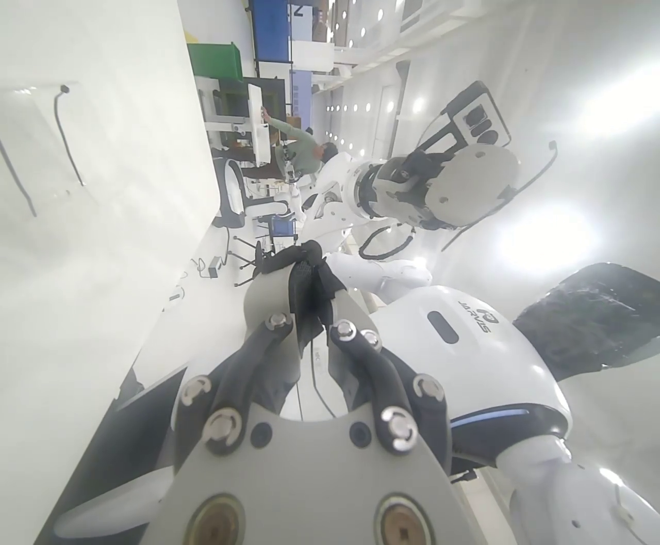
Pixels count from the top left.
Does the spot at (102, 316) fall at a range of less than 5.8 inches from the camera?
no
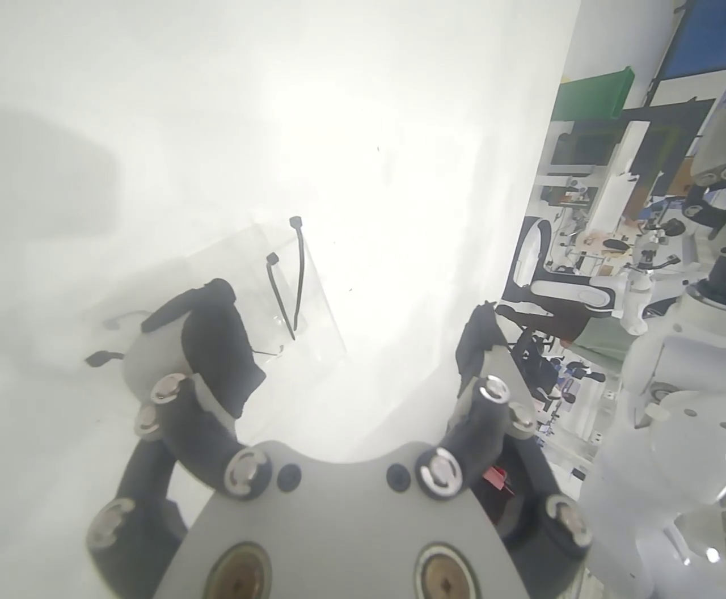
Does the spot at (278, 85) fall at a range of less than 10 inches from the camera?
yes
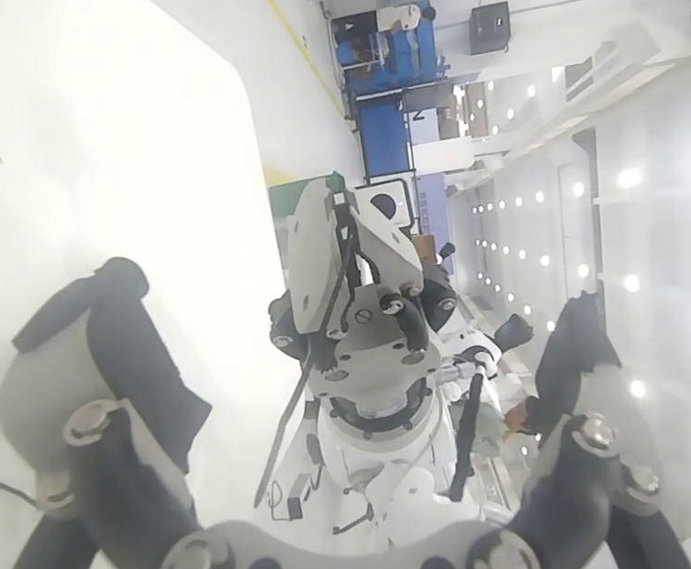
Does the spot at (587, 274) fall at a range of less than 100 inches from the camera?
no
